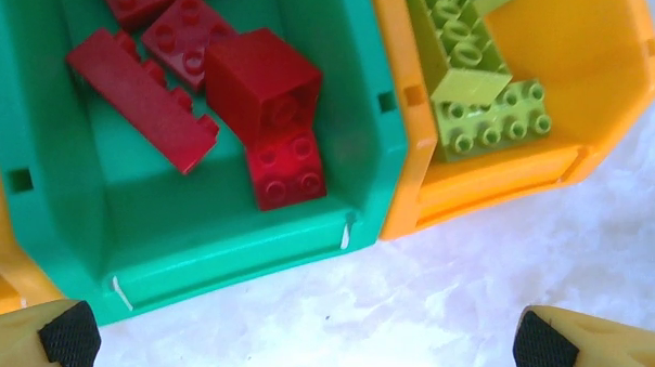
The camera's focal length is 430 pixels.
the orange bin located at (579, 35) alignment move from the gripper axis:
right by 12.8 centimetres, up by 4.2 centimetres
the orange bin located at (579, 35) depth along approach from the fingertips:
13.6 centimetres
